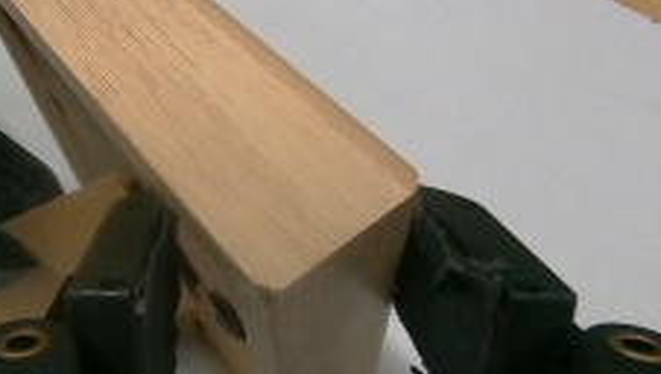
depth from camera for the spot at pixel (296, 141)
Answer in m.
0.084 m
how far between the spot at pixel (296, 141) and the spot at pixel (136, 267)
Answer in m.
0.027 m
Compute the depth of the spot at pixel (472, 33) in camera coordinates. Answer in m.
0.336 m
